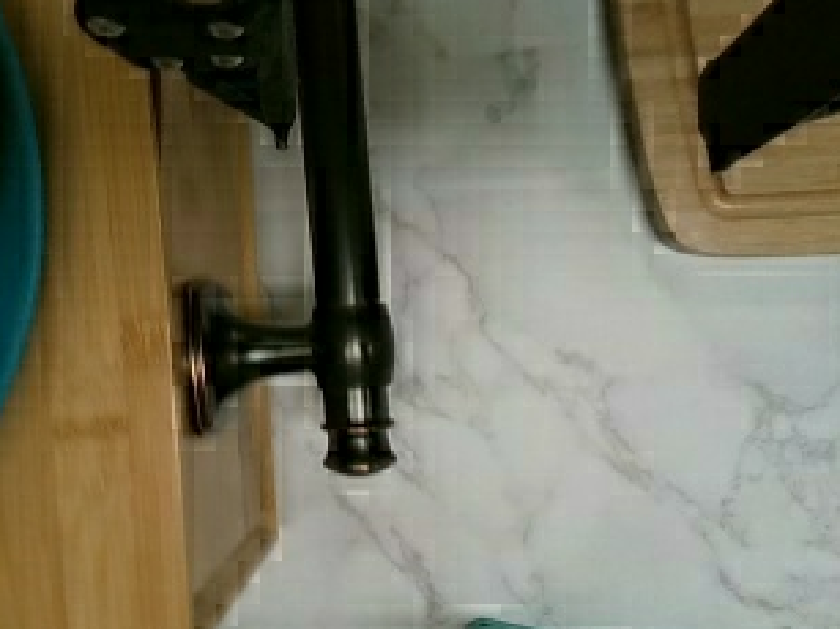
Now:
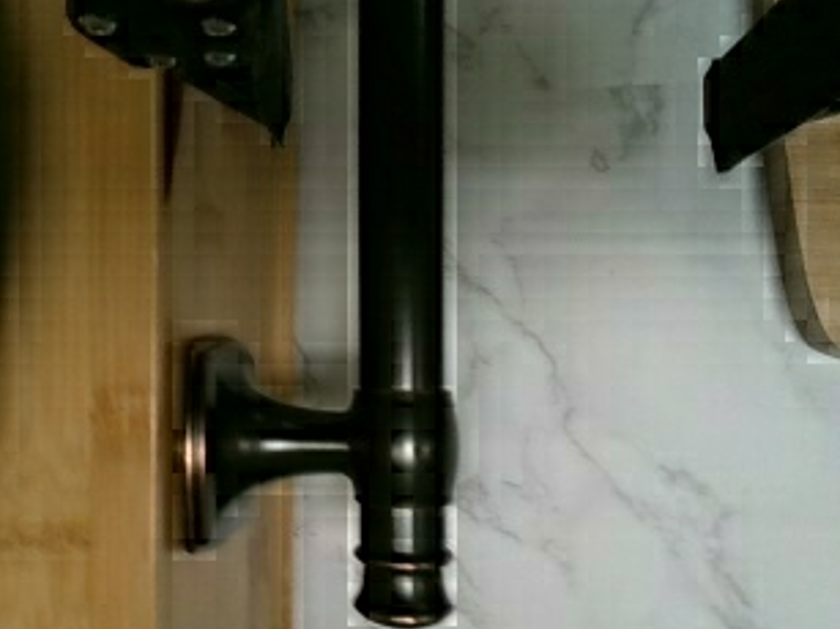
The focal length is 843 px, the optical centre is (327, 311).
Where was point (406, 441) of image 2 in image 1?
[354, 342]
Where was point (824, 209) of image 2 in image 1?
[667, 139]
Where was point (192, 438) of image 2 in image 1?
[194, 355]
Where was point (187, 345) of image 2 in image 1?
[183, 285]
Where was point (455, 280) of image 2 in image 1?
[387, 220]
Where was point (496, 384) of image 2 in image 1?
[425, 300]
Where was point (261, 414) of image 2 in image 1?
[242, 334]
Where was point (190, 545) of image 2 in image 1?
[198, 429]
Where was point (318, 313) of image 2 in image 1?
[277, 255]
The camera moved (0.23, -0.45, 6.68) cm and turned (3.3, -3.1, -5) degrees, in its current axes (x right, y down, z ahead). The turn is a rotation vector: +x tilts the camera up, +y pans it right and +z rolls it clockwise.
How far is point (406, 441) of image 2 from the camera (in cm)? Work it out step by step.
Match in image 1: (354, 342)
Lens distortion: small
With the camera's turn undone = (354, 342) rotated by (-3.3, 3.1, 5) degrees = (395, 395)
Shift in y = 395 - 441 = -46 px
Pixels from centre = 395 - 311 = 84 px
Depth = (focal length * move down - pixels from centre * move ahead) / shift = (843 * (-0.45) - 84 * 6.68) / (-46) = (-379.35 - 561.12) / (-46) = -940.47 / (-46) = 20.4 cm
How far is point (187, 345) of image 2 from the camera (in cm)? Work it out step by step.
Match in image 1: (183, 285)
Lens distortion: small
With the camera's turn undone = (183, 285) rotated by (-3.3, 3.1, 5) degrees = (230, 323)
Shift in x = 230 - 187 = 43 px
Pixels from centre = 230 - 327 = -97 px
Depth = (focal length * move right - pixels from centre * move ahead) / shift = (843 * 0.23 - (-97) * 6.68) / 43 = (193.89 - (-647.96)) / 43 = 841.85 / 43 = 19.6 cm
